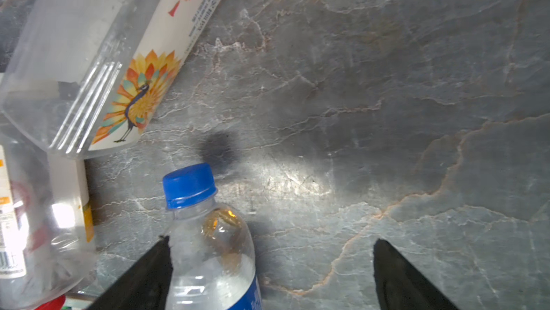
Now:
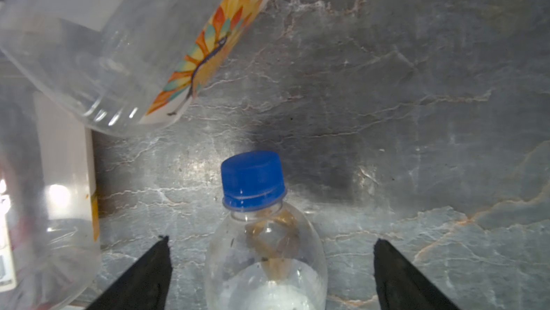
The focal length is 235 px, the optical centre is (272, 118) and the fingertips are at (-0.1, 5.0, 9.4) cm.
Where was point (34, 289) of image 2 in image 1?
[42, 279]
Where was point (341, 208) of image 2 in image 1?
[275, 207]
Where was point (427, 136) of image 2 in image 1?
[335, 143]
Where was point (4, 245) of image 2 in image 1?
[19, 245]
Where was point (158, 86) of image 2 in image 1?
[96, 124]
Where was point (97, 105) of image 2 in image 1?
[56, 140]
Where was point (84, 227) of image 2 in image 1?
[78, 231]
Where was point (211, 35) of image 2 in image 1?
[130, 86]
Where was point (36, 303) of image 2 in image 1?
[44, 290]
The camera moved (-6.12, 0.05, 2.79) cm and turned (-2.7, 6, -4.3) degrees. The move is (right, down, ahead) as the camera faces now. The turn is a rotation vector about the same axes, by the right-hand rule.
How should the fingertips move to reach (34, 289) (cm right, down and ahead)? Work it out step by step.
In image 1: (42, 279)
Lens distortion: small
Corrected for the turn = (42, 279) rotated by (2.7, -6, 4.3) degrees = (-16, 261)
Parallax in x = -16 − 34 = -50 px
Pixels from centre = -16 − 272 = -288 px
Depth = (focal length × move right − pixels from centre × move ahead) / parallax = (235 × (-6.12) − (-288) × 2.79) / (-50) = (-1438.2 − (-803.52)) / (-50) = -634.68 / (-50) = 12.7 cm
Right of the camera ≈ -12.9 cm
Down from the camera ≈ 8.6 cm
From the fingertips = (right, down, depth) − fingertips = (-12.9, 8.6, 12.7) − (-0.1, 5.0, 9.4) = (-12.8, 3.6, 3.3) cm
Between the fingers? no
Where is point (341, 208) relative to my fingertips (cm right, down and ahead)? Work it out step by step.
In image 1: (275, 207)
Lens distortion: small
Corrected for the turn = (275, 207) rotated by (2.7, -6, 4.3) degrees = (244, 194)
Parallax in x = 244 − 341 = -97 px
Pixels from centre = 244 − 272 = -28 px
Depth = (focal length × move right − pixels from centre × move ahead) / parallax = (235 × (-6.12) − (-28) × 2.79) / (-97) = (-1438.2 − (-78.12)) / (-97) = -1360.08 / (-97) = 14.0 cm
Right of the camera ≈ 4.1 cm
Down from the camera ≈ 5.0 cm
From the fingertips = (right, down, depth) − fingertips = (4.1, 5.0, 14.0) − (-0.1, 5.0, 9.4) = (4.2, 0.0, 4.6) cm
Between the fingers? no
